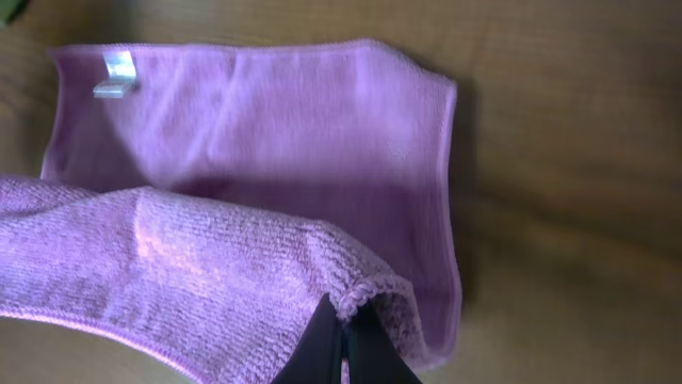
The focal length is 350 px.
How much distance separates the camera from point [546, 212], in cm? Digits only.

15.5

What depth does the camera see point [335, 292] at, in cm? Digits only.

8.8

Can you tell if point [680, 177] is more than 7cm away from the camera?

Yes

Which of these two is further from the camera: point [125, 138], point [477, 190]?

point [125, 138]

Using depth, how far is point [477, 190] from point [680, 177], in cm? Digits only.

7.9

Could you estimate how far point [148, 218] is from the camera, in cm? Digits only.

15.8

